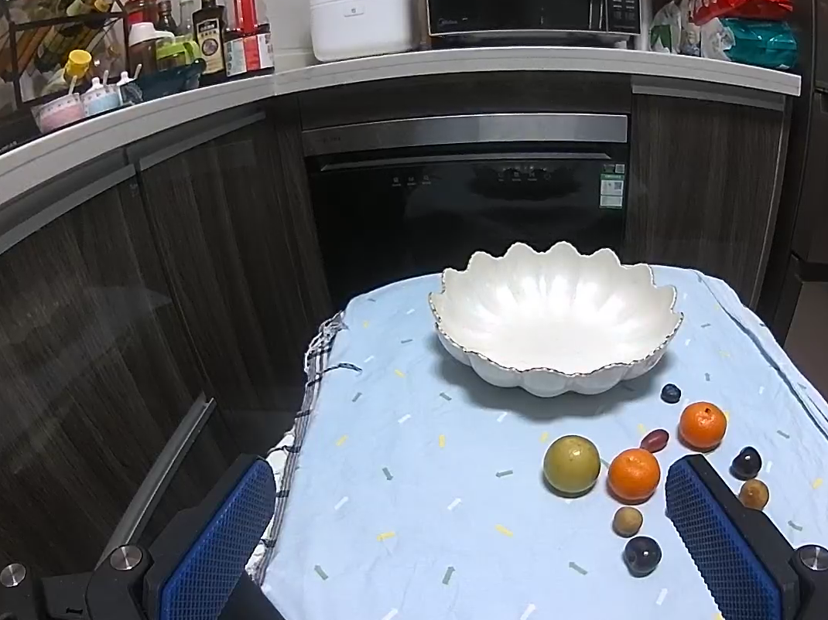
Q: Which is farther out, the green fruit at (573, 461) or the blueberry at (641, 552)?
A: Probably the green fruit.
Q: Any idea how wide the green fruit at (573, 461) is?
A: 46 mm
